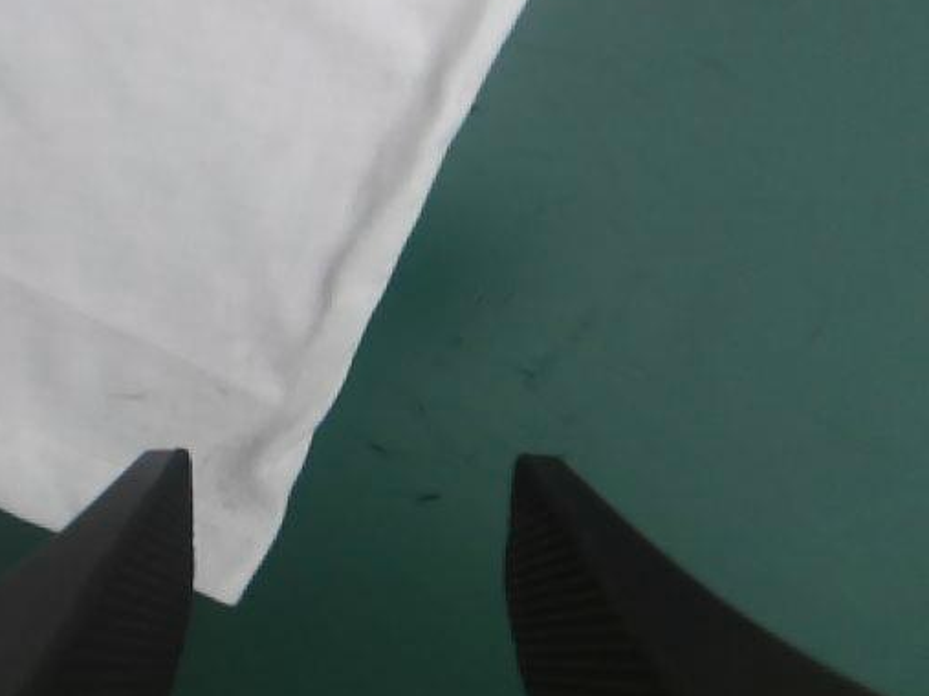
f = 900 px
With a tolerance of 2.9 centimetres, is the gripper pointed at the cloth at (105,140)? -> no
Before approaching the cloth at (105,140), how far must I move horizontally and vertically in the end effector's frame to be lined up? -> Left 5.6 centimetres / up 2.9 centimetres.
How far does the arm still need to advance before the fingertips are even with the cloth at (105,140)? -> Roughly 10.5 centimetres.
